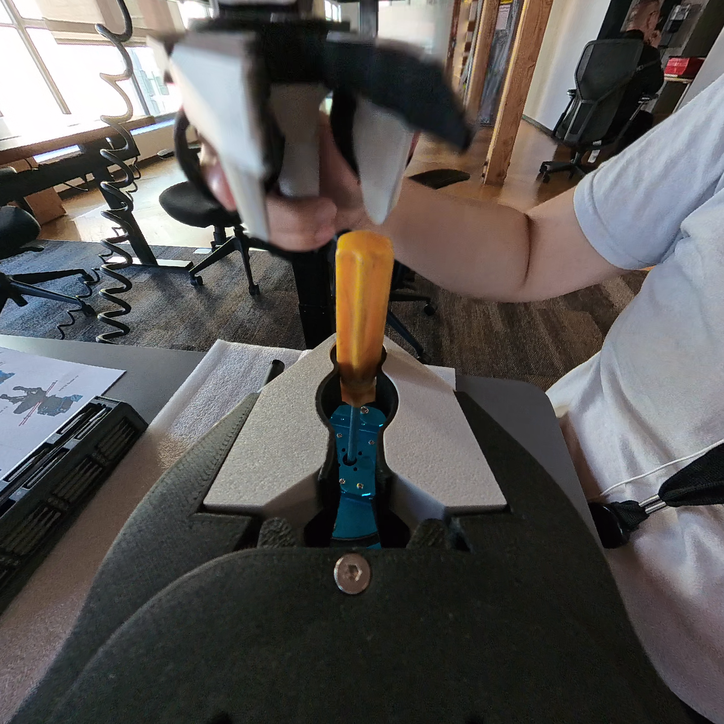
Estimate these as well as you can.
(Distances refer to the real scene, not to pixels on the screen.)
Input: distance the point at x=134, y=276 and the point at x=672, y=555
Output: 245 cm.
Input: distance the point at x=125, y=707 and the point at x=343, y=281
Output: 8 cm.
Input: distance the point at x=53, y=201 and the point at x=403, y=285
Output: 308 cm.
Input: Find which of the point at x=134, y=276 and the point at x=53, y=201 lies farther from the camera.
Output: The point at x=53, y=201.
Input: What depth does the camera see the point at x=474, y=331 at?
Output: 146 cm.
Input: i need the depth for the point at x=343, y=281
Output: 9 cm.
